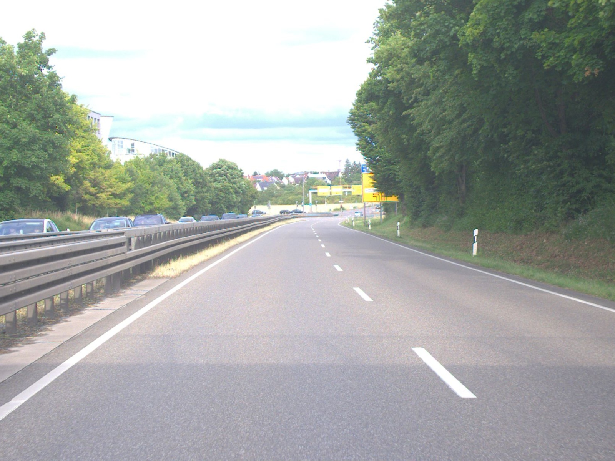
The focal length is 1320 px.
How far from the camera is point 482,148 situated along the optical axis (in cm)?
6683

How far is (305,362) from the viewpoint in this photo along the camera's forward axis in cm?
1326

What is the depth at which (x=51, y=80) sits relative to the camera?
74774 millimetres

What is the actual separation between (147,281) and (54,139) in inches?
1891

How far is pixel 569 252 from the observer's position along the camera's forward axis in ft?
146

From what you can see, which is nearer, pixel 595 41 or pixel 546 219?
pixel 595 41

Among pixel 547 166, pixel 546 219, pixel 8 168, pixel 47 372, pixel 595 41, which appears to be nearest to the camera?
pixel 47 372

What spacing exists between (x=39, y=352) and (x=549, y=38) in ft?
71.7

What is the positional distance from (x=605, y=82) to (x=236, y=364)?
26287mm

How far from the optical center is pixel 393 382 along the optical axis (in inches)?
464

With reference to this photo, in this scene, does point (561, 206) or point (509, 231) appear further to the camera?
point (509, 231)

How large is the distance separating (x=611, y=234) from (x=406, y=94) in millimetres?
39039

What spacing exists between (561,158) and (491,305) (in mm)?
28254

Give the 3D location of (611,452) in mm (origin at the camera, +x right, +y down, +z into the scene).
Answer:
(1948, 1414, 8469)

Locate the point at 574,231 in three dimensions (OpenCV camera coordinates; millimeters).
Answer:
(9280, 30, 45962)

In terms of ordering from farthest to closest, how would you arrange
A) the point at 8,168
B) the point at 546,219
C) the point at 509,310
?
the point at 8,168 > the point at 546,219 > the point at 509,310

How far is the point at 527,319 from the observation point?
18.5 m

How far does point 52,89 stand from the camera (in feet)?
247

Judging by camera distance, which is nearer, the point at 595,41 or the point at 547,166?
the point at 595,41

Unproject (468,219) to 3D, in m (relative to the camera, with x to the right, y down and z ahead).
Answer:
(9.72, -0.67, 79.55)

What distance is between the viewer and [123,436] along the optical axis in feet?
28.9

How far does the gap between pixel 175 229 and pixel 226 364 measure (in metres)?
23.1

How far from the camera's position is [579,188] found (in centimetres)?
4743
